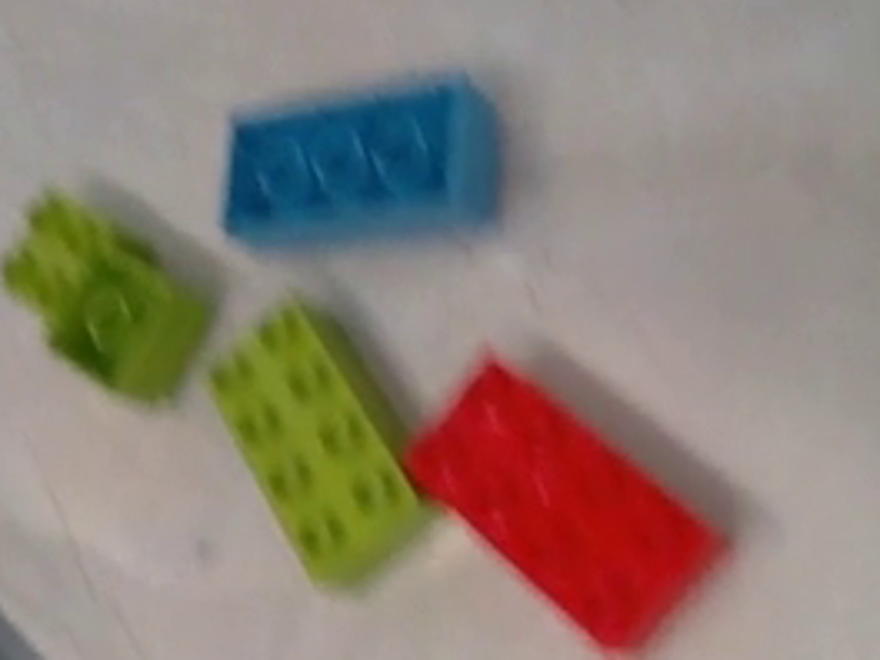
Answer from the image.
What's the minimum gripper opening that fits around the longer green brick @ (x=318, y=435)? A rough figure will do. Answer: 3 centimeters
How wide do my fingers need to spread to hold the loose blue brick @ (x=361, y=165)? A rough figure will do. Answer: 3 centimeters
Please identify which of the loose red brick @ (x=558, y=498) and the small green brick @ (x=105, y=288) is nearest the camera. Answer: the loose red brick
